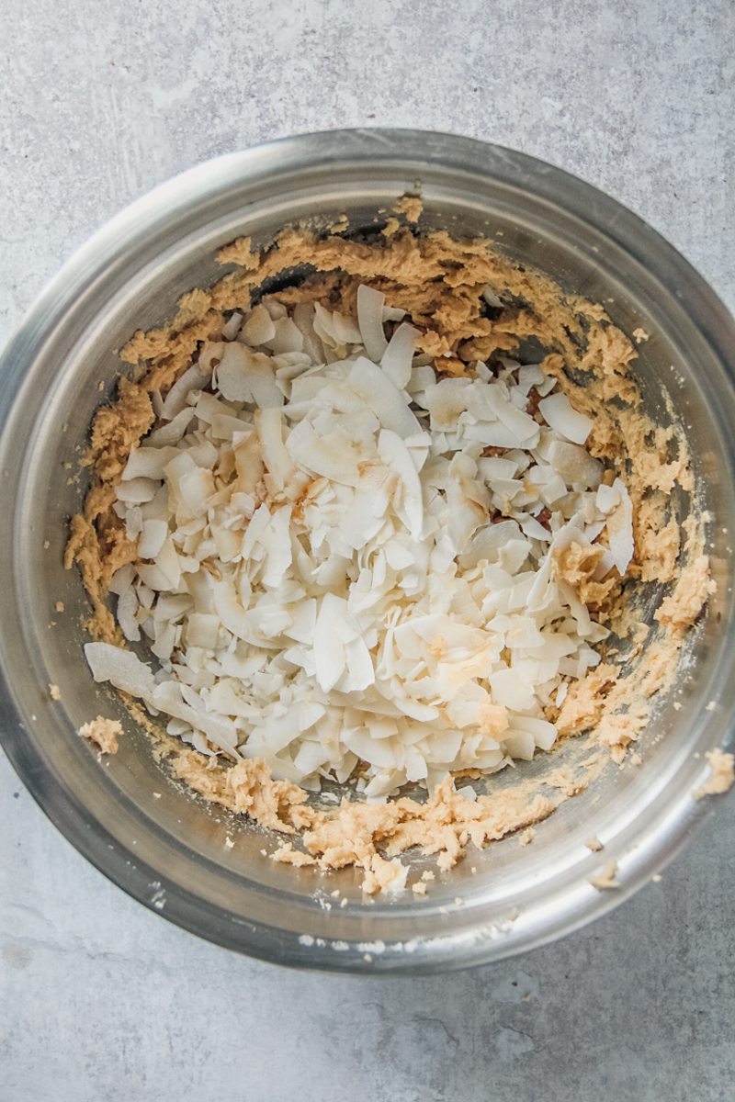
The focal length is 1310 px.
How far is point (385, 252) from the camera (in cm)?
38.7
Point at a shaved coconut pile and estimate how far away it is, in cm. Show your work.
Pixel: (359, 551)
Edges: (117, 511), (619, 573)
Size in the image = √((619 − 117)² + (573 − 511)²) = 506 px
True size ≈ 16.0 cm
Depth = focal length × true size ÷ size in the image = 1310 × 16.0 ÷ 506 = 41.4 cm
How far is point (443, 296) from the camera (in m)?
0.408
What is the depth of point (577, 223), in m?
0.356
